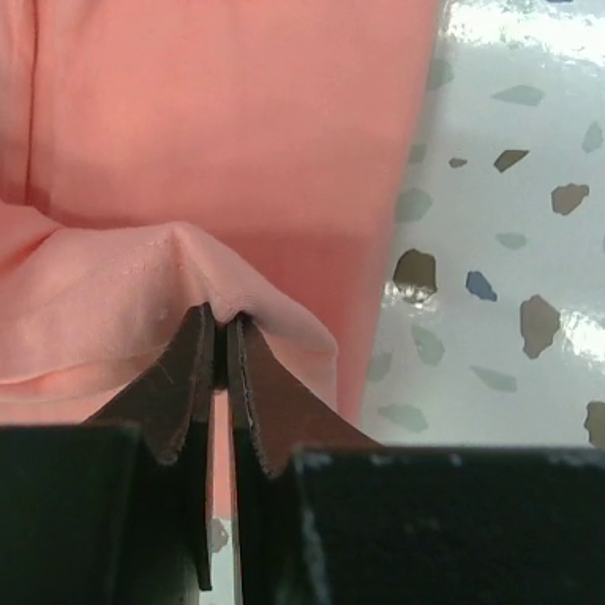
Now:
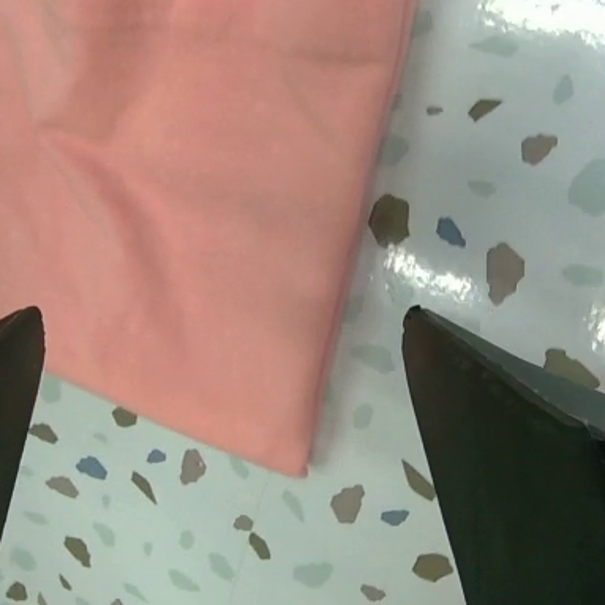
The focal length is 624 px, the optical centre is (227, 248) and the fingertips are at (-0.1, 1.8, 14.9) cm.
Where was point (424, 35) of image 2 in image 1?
[444, 86]
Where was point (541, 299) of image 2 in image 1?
[578, 351]
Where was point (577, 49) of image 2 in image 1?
out of view
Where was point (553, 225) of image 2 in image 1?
[588, 275]
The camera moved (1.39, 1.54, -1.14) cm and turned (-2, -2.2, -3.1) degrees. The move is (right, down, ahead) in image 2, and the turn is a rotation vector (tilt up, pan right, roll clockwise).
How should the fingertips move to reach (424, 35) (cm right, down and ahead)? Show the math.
Same point in image 1: (444, 86)
Lens distortion: small
Without the rotation = (444, 86) rotated by (2, 2.2, 3.1) degrees = (483, 73)
Disparity in x = 483 - 424 = 59 px
Pixels from centre = 483 - 227 = 256 px
Depth = (focal length * move right - pixels from centre * move ahead) / disparity = (624 * 1.39 - 256 * (-1.14)) / 59 = (867.36 - (-291.84)) / 59 = 1159.2 / 59 = 19.6 cm
Right of the camera = (x - centre x) * depth / focal length = (424 - 227) * 19.6 / 624 = 6.2 cm
Down from the camera = (y - centre y) * depth / focal length = (35 - 248) * 19.6 / 624 = -6.7 cm
Offset = (right, down, depth) - fingertips = (6.2, -6.7, 19.6) - (-0.1, 1.8, 14.9) = (6.3, -8.5, 4.7) cm
Is that point where the fingertips would close? no
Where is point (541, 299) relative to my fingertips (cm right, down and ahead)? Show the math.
Same point in image 1: (578, 351)
Lens distortion: small
Without the rotation = (578, 351) rotated by (2, 2.2, 3.1) degrees = (602, 351)
Disparity in x = 602 - 541 = 61 px
Pixels from centre = 602 - 227 = 375 px
Depth = (focal length * move right - pixels from centre * move ahead) / disparity = (624 * 1.39 - 375 * (-1.14)) / 61 = (867.36 - (-427.5)) / 61 = 1294.86 / 61 = 21.2 cm
Right of the camera = (x - centre x) * depth / focal length = (541 - 227) * 21.2 / 624 = 10.7 cm
Down from the camera = (y - centre y) * depth / focal length = (299 - 248) * 21.2 / 624 = 1.7 cm
Offset = (right, down, depth) - fingertips = (10.7, 1.7, 21.2) - (-0.1, 1.8, 14.9) = (10.8, -0.1, 6.3) cm
Is that point where the fingertips would close? no
